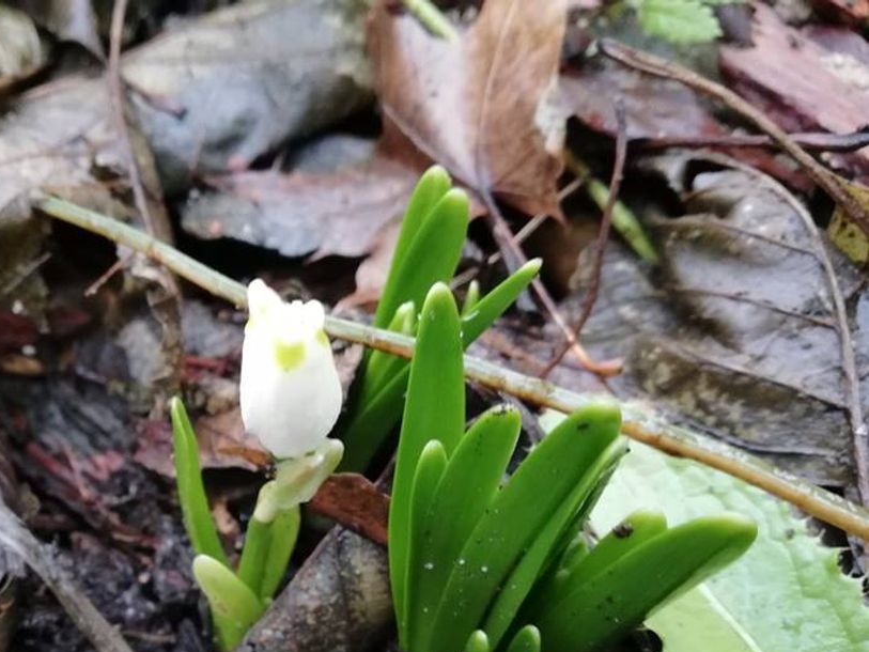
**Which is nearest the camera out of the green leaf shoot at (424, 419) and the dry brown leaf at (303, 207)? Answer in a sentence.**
Between the green leaf shoot at (424, 419) and the dry brown leaf at (303, 207), the lens is nearest to the green leaf shoot.

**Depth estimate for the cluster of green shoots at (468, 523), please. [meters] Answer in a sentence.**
From the lens, the cluster of green shoots at (468, 523) is about 0.164 meters away.

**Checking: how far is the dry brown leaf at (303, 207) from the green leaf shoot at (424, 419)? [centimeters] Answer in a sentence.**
The distance of the dry brown leaf at (303, 207) from the green leaf shoot at (424, 419) is about 8.1 centimeters.

